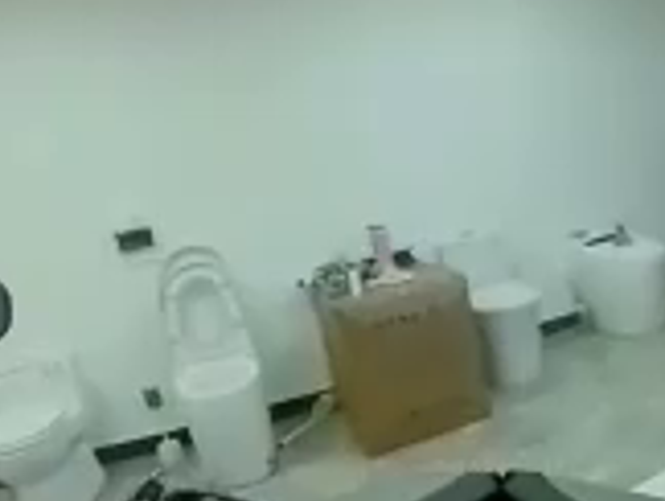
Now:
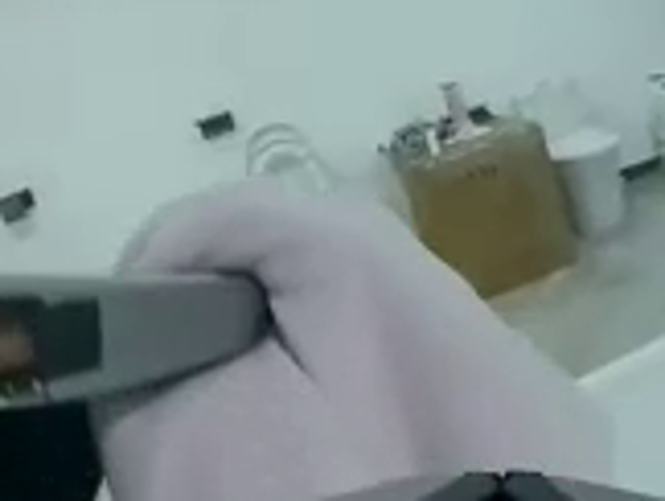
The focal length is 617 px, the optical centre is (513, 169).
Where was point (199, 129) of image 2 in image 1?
[117, 241]
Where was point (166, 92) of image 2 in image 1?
[94, 194]
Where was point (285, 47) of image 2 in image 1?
[216, 170]
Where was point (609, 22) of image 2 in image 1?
[538, 179]
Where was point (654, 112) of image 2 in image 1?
[575, 269]
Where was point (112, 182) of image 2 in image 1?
[19, 282]
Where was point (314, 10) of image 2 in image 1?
[250, 137]
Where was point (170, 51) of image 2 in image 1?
[100, 157]
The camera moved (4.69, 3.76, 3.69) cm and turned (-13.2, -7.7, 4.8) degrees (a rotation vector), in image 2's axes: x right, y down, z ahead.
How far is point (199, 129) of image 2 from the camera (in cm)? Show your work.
Same point in image 1: (117, 241)
Lens distortion: too large to triangulate
Depth by eye: about 284.7 cm
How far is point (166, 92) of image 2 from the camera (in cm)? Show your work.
Same point in image 1: (94, 194)
Lens distortion: too large to triangulate
Depth by eye: about 278.4 cm
